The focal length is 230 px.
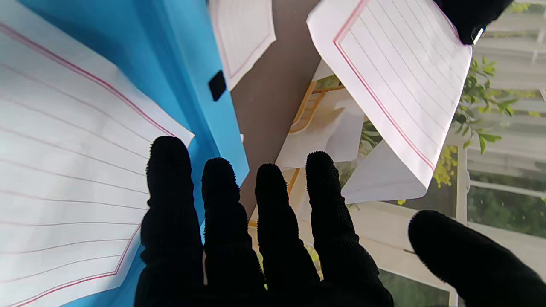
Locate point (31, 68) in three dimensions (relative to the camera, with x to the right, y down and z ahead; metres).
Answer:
(-0.139, -0.046, 0.128)

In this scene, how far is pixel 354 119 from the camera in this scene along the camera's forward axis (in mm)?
625

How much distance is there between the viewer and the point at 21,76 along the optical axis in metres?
0.125

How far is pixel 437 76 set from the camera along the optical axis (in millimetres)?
190

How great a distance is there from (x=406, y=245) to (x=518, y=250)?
0.192 metres

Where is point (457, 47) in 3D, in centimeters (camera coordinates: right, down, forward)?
(16.6, -9.7, 21.4)

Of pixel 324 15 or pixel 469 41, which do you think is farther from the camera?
pixel 469 41

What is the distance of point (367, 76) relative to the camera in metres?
0.147

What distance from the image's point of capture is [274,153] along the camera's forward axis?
2.062 ft

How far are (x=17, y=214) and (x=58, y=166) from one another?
3.4 cm

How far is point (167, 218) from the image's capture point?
78 millimetres

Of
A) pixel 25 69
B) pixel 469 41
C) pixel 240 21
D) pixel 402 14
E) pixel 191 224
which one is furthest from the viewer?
pixel 240 21

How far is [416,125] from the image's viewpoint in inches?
6.40

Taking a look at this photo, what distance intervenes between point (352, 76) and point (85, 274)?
0.860ft

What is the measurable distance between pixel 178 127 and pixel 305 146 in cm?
40.1

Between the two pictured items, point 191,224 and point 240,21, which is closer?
point 191,224

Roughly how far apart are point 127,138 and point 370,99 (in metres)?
0.197

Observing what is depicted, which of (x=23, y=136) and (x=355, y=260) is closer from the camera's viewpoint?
(x=355, y=260)

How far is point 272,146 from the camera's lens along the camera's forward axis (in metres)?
0.606

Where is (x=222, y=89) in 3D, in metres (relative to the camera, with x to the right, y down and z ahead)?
(-0.058, -0.064, 0.241)

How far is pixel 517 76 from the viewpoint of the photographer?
59.3 centimetres

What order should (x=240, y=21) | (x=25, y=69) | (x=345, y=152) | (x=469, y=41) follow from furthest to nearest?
(x=345, y=152) > (x=240, y=21) > (x=469, y=41) > (x=25, y=69)

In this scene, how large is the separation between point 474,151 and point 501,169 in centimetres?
6.1
